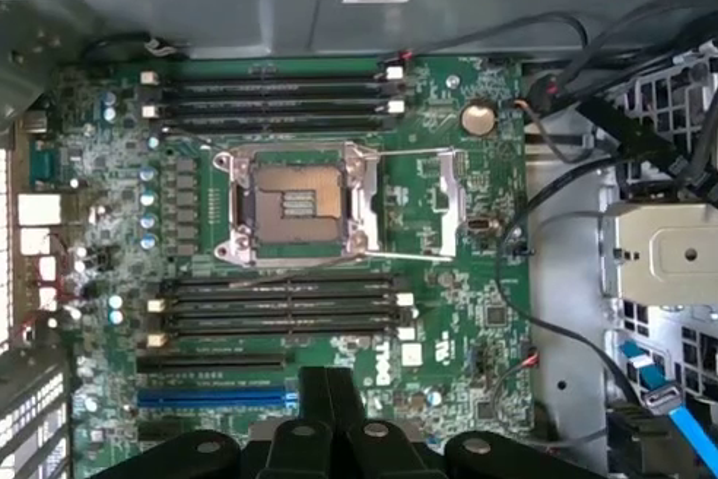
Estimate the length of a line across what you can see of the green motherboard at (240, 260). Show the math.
Physical span ≈ 27.1 cm
Endpoints: (59, 273), (494, 242)
Span in the image = √((494 − 59)² + (273 − 242)²) = 436 px
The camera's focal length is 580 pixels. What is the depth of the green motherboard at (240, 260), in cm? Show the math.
Distance from the camera = focal length × physical span ÷ span in the image = 580 × 27.1 ÷ 436 = 36.1 cm
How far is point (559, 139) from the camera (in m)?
0.375
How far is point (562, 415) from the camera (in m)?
0.368
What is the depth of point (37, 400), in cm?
30.6
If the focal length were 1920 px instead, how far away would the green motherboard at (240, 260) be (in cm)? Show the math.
Distance from the camera = focal length × physical span ÷ span in the image = 1920 × 27.1 ÷ 436 = 119.3 cm
